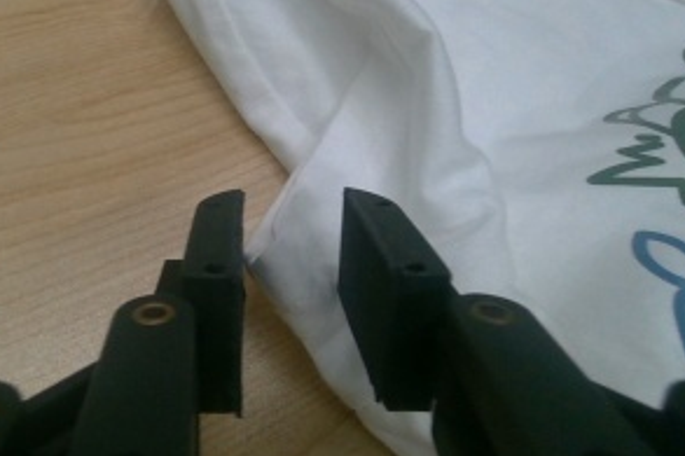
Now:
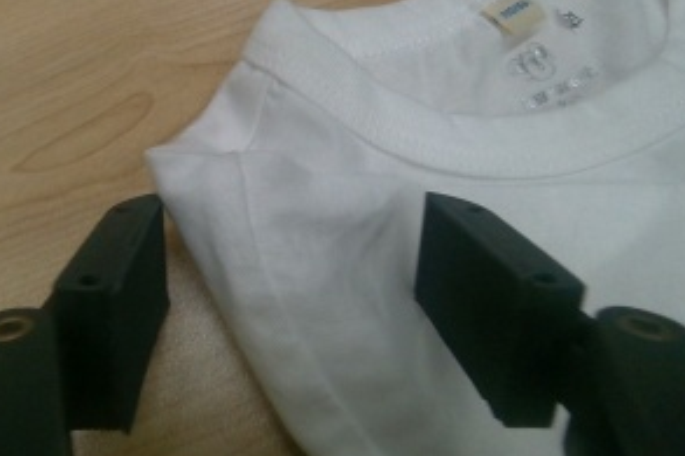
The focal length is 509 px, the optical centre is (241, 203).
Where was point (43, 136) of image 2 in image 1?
out of view
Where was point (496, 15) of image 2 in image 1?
out of view
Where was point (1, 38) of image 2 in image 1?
out of view
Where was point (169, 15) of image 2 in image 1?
out of view
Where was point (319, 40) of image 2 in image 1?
out of view
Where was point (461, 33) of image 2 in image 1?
out of view
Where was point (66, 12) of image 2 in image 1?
out of view
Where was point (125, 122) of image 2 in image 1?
out of view
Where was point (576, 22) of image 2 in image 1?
out of view
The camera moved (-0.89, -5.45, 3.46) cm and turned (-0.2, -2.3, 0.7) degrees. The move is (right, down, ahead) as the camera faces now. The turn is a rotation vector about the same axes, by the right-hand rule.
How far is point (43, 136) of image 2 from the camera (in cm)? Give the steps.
Match in image 1: out of view, so can't triangulate
Depth by eye: about 12.0 cm
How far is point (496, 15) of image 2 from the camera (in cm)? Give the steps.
Match in image 1: out of view, so can't triangulate
Depth by eye: about 14.3 cm
